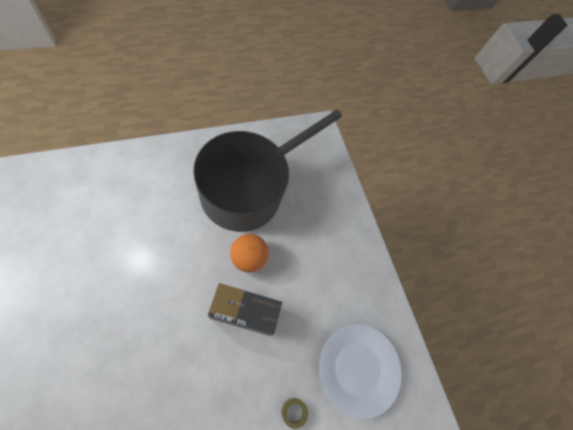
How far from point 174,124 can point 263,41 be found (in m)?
0.811

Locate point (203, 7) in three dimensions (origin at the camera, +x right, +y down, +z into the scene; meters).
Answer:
(-0.517, -1.294, 2.067)

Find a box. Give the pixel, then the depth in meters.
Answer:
[245, 309], 0.631 meters

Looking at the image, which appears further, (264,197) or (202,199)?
(264,197)

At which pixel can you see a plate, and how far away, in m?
(360, 371), 0.687 m

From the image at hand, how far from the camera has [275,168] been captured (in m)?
0.794

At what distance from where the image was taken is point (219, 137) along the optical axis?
0.723m

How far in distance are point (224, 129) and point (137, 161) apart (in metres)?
0.227

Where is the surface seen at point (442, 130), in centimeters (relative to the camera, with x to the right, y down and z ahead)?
(94.1, -51.0, 199.4)

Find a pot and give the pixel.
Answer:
(246,176)

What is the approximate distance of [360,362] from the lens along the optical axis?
694 mm

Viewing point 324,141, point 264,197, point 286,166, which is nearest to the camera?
point 286,166

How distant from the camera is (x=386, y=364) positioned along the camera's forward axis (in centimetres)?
69.5

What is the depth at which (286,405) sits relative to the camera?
629 mm

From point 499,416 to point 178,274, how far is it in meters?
1.545

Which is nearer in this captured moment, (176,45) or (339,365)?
(339,365)

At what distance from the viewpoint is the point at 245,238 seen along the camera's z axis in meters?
0.686

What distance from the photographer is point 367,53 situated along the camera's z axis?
2142 millimetres

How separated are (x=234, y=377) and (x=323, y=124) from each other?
56.3 centimetres

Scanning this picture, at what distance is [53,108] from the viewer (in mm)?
1646
